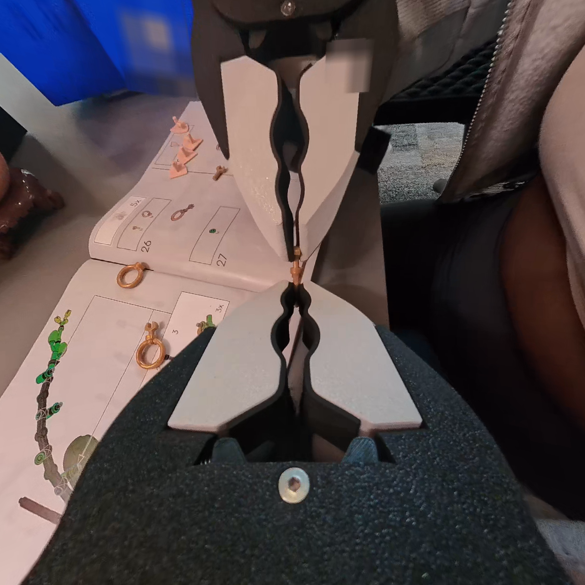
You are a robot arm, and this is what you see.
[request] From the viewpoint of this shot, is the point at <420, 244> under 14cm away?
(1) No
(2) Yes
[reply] (1) No
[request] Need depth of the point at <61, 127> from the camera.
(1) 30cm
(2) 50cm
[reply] (1) 30cm
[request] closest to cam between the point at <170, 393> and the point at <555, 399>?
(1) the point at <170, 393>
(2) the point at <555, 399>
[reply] (1) the point at <170, 393>
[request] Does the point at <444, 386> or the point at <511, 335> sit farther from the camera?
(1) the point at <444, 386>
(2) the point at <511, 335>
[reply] (2) the point at <511, 335>
